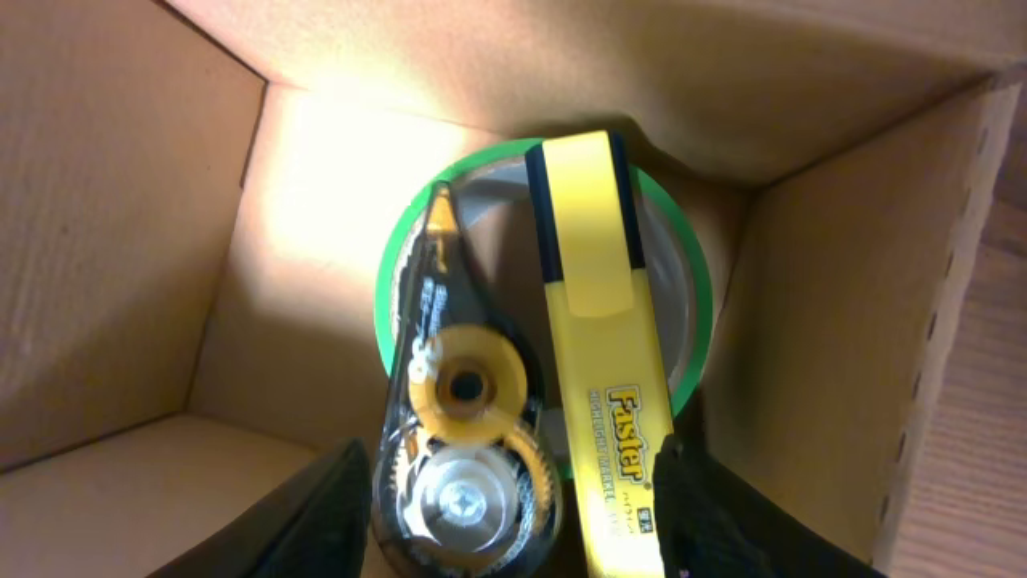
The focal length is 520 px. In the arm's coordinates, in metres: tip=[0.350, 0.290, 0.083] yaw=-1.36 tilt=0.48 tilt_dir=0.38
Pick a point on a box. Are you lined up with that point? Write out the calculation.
Box: at (230, 134)
Going straight down, the gripper lands at: (519, 439)
Error right in the image ~ -0.105 m
Error up in the image ~ 0.092 m
Image right, in the arm's axes = (cos(yaw), sin(yaw)) = (cos(-1.36), sin(-1.36)) = (0.209, -0.978)
Image up, in the arm's axes = (-sin(yaw), cos(yaw)) = (0.978, 0.209)
Move = error right * image right + error up * image up = -0.105 * (0.209, -0.978) + 0.092 * (0.978, 0.209) = (0.068, 0.122) m
New position = tip + move = (0.350, 0.290) + (0.068, 0.122) = (0.418, 0.412) m
Length of the move = sqrt(0.068**2 + 0.122**2) = 0.140 m
Lined up (within 0.02 m)? 0.140 >= 0.02, so no
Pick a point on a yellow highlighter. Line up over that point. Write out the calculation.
Yellow highlighter: at (618, 418)
Going straight down, the gripper lands at: (519, 439)
Error right in the image ~ 0.023 m
Error up in the image ~ 0.006 m
Image right, in the arm's axes = (cos(yaw), sin(yaw)) = (cos(-1.36), sin(-1.36)) = (0.209, -0.978)
Image up, in the arm's axes = (-sin(yaw), cos(yaw)) = (0.978, 0.209)
Move = error right * image right + error up * image up = 0.023 * (0.209, -0.978) + 0.006 * (0.978, 0.209) = (0.011, -0.021) m
New position = tip + move = (0.350, 0.290) + (0.011, -0.021) = (0.361, 0.269) m
Length of the move = sqrt(0.011**2 + (-0.021)**2) = 0.024 m
Lined up before moving (within 0.02 m)? 0.024 >= 0.02, so no
